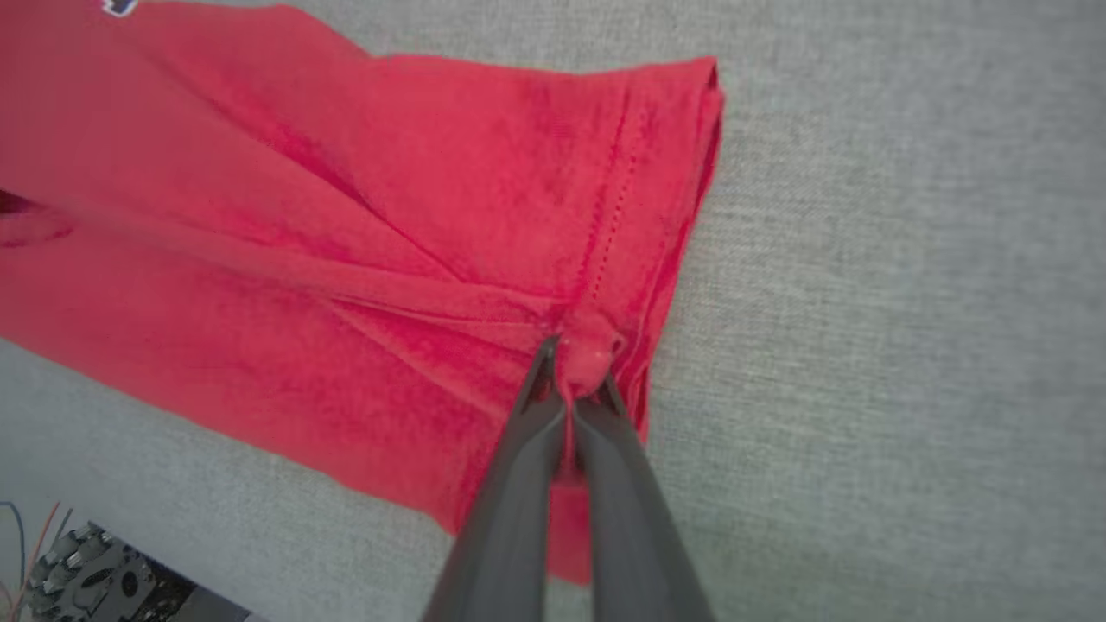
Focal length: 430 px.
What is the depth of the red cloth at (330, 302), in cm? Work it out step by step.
True size: about 12.8 cm
Edges: (310, 466), (361, 50)
Apparent size = sqrt((361 - 310)^2 + (466 - 50)^2) = 419 px
Distance = focal length * true size / apparent size = 430 * 12.8 / 419 = 13.1 cm
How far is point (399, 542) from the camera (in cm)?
12.6
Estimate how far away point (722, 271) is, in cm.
10.3
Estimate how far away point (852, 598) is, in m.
0.094
